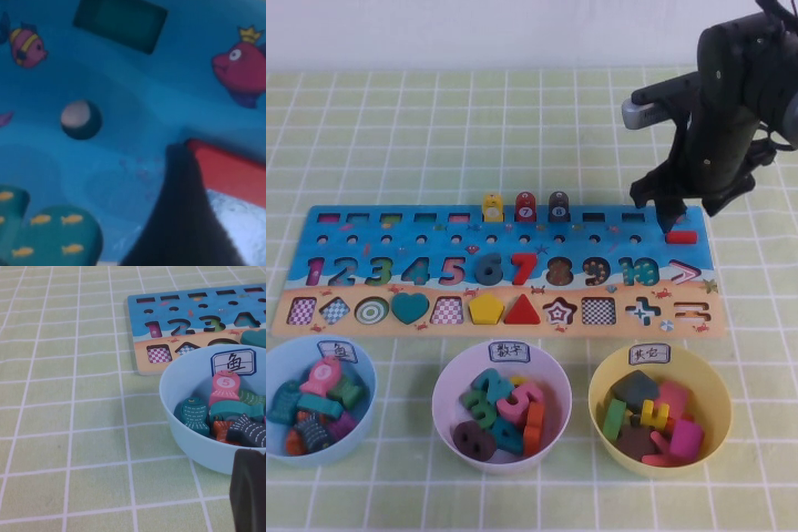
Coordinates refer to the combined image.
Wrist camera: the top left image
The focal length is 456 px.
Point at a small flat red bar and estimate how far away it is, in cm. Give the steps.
Position in the image: (239, 174)
Endpoints: (228, 195), (243, 156)
Size in pixels = √((243 − 228)² + (195 − 156)²) = 42 px
Actual size ≈ 1.3 cm
Depth = focal length × actual size / size in pixels = 456 × 1.3 / 42 = 14.1 cm
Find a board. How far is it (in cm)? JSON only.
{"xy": [101, 92], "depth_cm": 14.8}
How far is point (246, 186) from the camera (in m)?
0.15
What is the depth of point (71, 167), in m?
0.15
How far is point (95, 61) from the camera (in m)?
0.15
